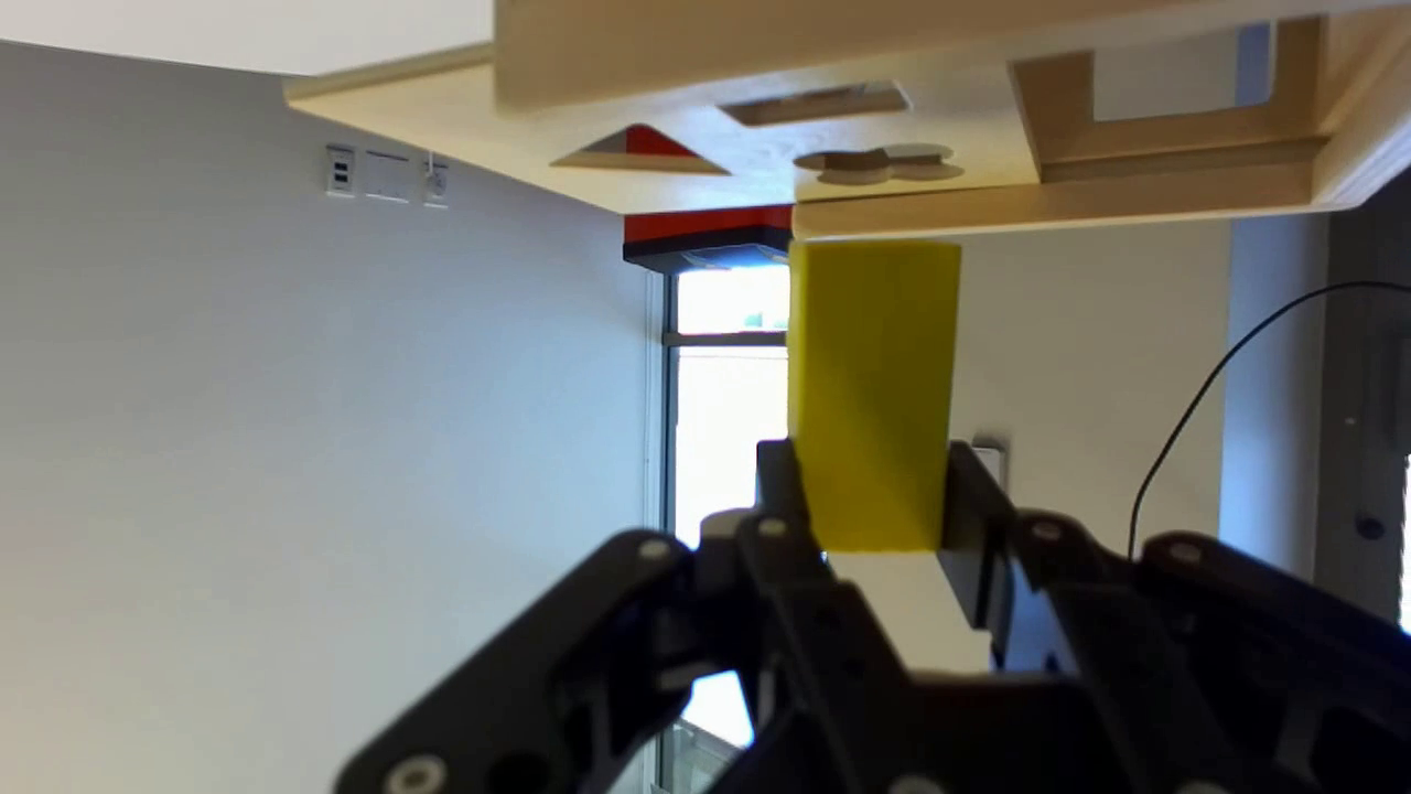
Q: Compute the depth of the yellow block in camera coordinates. Say it as you would aloud.
A: One hundred fifty-seven millimetres.
Q: Along whichever side is longest, how long is the yellow block? Say it as you would aloud.
A: Sixty-one millimetres.
Q: will need to grip the yellow block, how wide is it
Say it as you would aloud.
A: Thirty-two millimetres.
